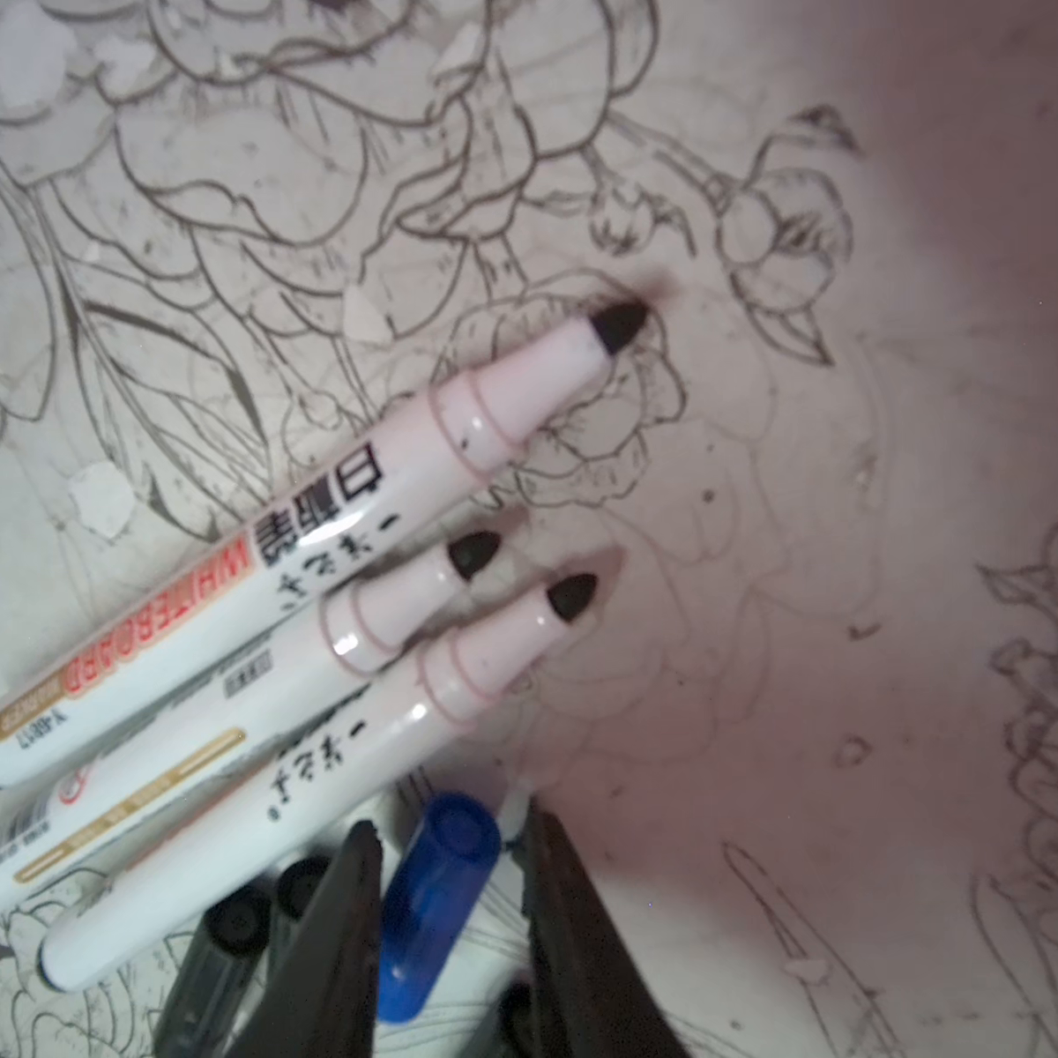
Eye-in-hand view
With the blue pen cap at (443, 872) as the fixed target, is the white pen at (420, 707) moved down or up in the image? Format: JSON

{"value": "down"}

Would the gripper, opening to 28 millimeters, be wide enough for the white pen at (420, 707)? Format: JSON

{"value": true}

